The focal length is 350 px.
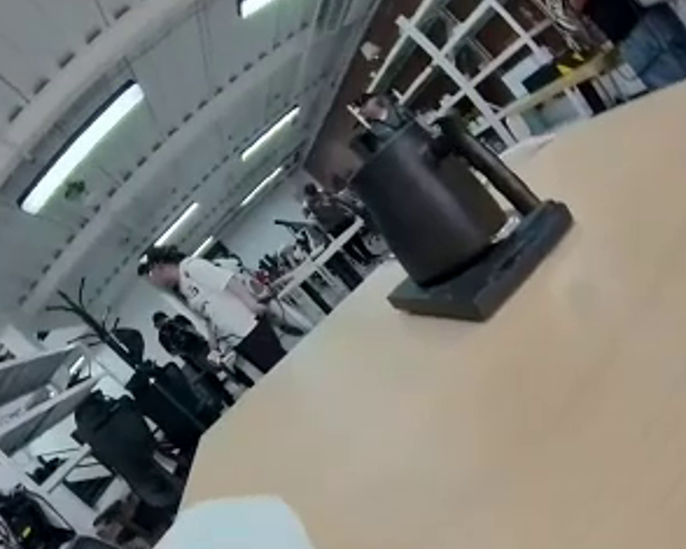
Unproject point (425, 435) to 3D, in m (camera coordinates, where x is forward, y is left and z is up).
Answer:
(0.242, -0.065, -0.113)

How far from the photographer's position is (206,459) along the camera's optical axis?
21.76 inches

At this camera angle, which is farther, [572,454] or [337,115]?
[337,115]

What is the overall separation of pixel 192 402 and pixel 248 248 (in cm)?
356.6

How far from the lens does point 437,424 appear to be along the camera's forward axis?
24.7 cm

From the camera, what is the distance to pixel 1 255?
7.611ft

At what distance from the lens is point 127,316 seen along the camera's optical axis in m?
4.954

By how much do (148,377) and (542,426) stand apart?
2.004 metres

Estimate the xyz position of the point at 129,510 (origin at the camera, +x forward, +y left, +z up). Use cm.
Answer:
(137.2, 114.2, -124.4)

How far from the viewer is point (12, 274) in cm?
263.3

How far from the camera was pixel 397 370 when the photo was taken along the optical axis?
366 millimetres

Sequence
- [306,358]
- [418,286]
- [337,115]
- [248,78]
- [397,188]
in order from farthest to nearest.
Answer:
1. [337,115]
2. [248,78]
3. [306,358]
4. [418,286]
5. [397,188]

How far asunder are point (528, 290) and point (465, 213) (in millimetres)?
99

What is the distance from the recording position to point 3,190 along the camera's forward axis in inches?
77.02

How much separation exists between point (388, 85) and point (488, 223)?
17.092 ft

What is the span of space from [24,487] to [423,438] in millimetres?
2055

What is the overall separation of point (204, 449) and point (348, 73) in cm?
609.1

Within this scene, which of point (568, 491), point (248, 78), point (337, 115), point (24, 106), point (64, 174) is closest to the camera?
point (568, 491)

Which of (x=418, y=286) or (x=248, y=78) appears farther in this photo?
(x=248, y=78)

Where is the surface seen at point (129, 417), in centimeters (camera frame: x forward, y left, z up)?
(155.6, 115.0, -72.6)

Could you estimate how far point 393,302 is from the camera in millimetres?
498

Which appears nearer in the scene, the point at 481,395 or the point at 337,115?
the point at 481,395

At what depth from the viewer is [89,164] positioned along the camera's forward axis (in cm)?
281.5
